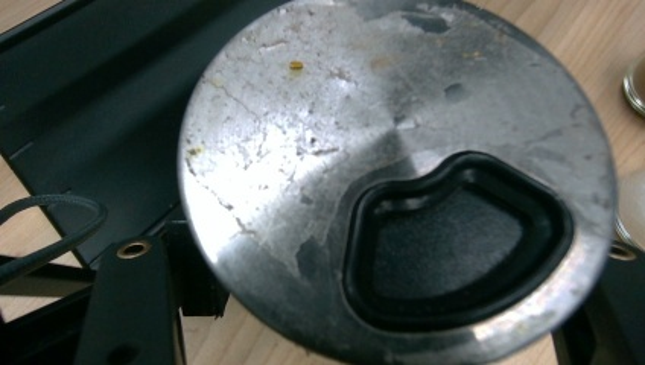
Comparing the surface at x=177, y=34 with the surface at x=95, y=145, the object at greater depth is the surface at x=177, y=34.
The camera's distance to the surface at x=257, y=339 comes out to 0.176 meters.
The image puts the surface at x=610, y=93 at a depth of 0.247 meters.
The distance between the lens and the surface at x=619, y=107 is 0.241 meters.
The surface at x=195, y=26 sits 0.252 meters from the camera.
The range from the camera to the surface at x=108, y=126 is 0.220 meters.
